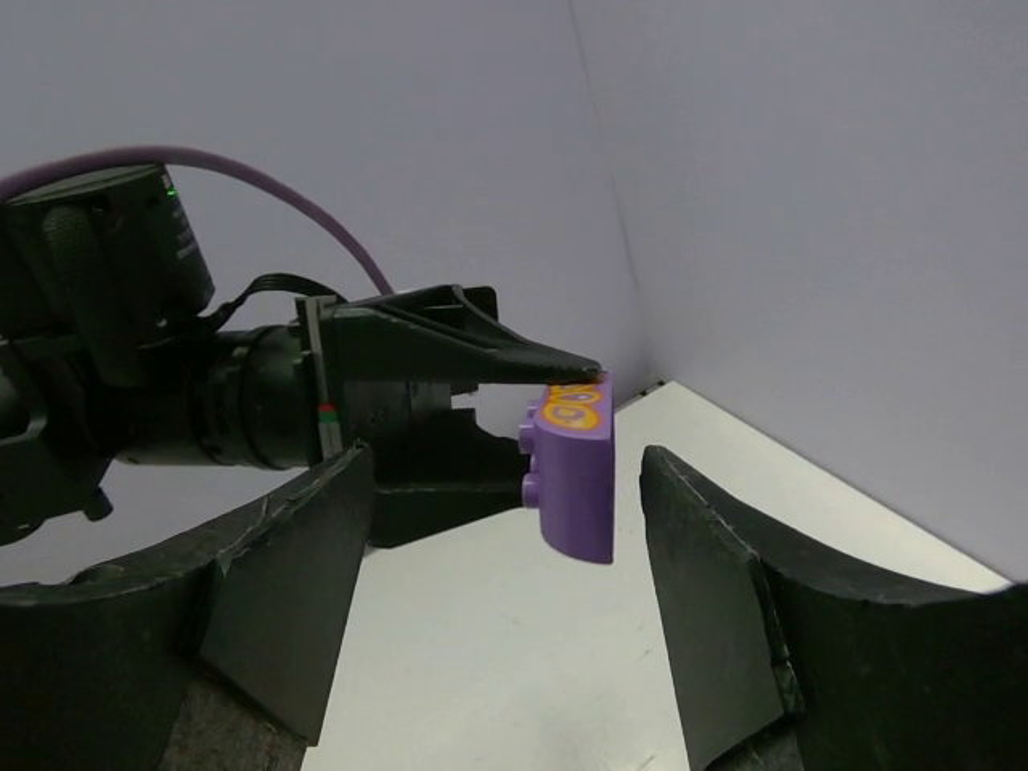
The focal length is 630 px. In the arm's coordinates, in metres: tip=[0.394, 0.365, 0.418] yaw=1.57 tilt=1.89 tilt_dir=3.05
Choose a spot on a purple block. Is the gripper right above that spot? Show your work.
Purple block: pixel (566, 434)
Going straight down, the gripper lands at: (522, 507)
Gap right in the picture ≈ 0.016 m
Gap up in the picture ≈ 0.001 m
Picture right, in the arm's axes = (cos(yaw), sin(yaw)) = (cos(1.57), sin(1.57)) = (0.001, 1.000)
Picture up, in the arm's axes = (-sin(yaw), cos(yaw)) = (-1.000, 0.001)
Move = gap right × picture right + gap up × picture up = 0.016 × (0.001, 1.000) + 0.001 × (-1.000, 0.001) = (-0.001, 0.016) m
Target = tip + move = (0.394, 0.365) + (-0.001, 0.016) = (0.393, 0.381) m
Length of the move = √((-0.001)² + 0.016²) = 0.016 m
Lined up (within 0.02 m)? 0.016 < 0.02, so yes
